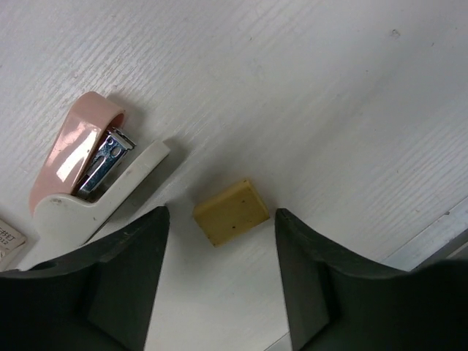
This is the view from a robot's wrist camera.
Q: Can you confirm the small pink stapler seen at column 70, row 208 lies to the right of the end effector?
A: nope
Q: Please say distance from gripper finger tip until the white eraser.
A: about 10.9 centimeters
